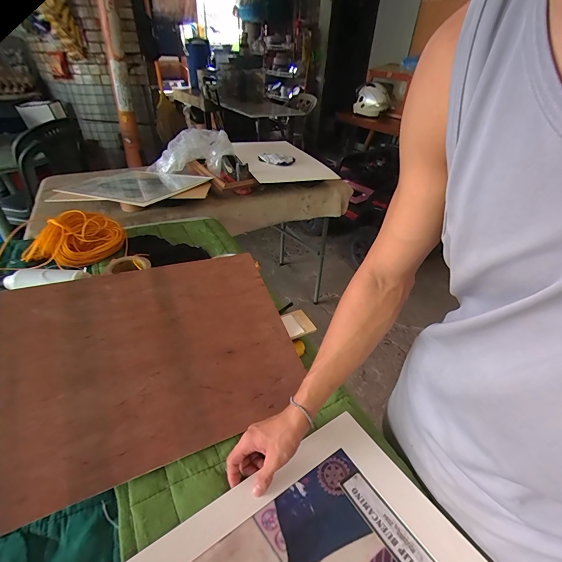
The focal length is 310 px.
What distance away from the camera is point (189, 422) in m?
0.48

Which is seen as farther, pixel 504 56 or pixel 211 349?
pixel 211 349

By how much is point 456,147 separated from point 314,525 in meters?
0.46

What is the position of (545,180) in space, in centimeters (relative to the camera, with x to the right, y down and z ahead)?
(14.6, -5.5, 17.2)

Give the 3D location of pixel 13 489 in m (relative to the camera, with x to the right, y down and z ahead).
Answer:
(-0.331, 0.258, 0.376)

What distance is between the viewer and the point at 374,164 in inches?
88.69

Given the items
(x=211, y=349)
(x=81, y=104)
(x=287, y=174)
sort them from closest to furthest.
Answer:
(x=211, y=349), (x=287, y=174), (x=81, y=104)

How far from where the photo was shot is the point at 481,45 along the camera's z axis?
19.4 cm

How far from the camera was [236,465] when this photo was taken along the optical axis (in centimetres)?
42.5

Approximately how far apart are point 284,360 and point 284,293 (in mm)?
1420

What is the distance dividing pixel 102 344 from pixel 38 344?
0.09m

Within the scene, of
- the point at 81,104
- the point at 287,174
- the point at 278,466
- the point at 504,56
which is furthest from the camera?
the point at 81,104

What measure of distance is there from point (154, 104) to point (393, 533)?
9.004 ft

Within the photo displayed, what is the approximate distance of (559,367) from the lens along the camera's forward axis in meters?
0.20

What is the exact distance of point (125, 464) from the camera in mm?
423

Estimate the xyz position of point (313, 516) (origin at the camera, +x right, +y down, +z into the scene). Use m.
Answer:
(0.044, 0.317, 0.405)

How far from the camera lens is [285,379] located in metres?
0.57

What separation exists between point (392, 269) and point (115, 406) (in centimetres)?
44.3

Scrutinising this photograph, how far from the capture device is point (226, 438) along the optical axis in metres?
0.48

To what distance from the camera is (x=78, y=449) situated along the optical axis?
422 millimetres

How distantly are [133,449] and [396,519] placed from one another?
1.230 feet

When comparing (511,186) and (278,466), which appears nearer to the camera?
(511,186)

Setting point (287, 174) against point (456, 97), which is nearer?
point (456, 97)
